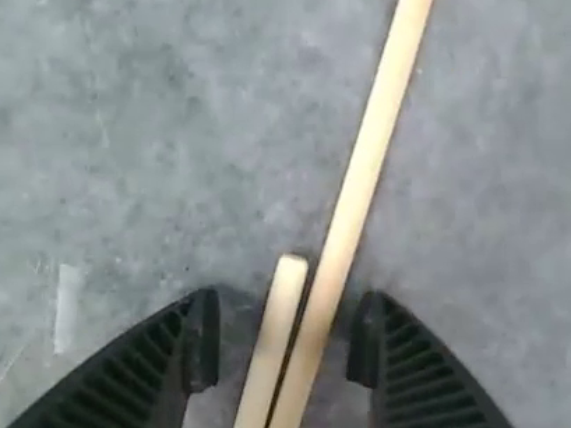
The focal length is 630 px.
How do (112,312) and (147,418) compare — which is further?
(112,312)

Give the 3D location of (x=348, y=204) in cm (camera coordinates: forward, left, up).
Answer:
(11.8, -1.2, 0.2)

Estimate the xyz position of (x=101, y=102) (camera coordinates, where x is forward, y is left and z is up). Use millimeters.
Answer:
(107, 32, 19)

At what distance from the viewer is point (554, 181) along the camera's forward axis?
0.126 metres

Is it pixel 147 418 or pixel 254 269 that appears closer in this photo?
pixel 147 418

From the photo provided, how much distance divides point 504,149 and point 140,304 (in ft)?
0.248

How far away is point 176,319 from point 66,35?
0.052 metres

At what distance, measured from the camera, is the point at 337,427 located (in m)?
0.129

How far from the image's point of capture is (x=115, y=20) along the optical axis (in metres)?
0.105

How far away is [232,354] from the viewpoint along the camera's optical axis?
0.122m

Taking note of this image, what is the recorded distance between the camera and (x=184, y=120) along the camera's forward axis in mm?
111

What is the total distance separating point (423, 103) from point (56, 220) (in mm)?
70

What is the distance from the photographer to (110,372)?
9.7 cm

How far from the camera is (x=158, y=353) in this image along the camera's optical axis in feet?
0.333

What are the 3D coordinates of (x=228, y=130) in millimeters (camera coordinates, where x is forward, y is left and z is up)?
(112, 10, 15)

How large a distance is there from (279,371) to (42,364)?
0.147 feet

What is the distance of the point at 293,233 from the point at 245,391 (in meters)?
0.032

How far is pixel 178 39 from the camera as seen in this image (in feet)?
0.353

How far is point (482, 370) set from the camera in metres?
0.133

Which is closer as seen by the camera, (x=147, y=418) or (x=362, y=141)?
(x=147, y=418)
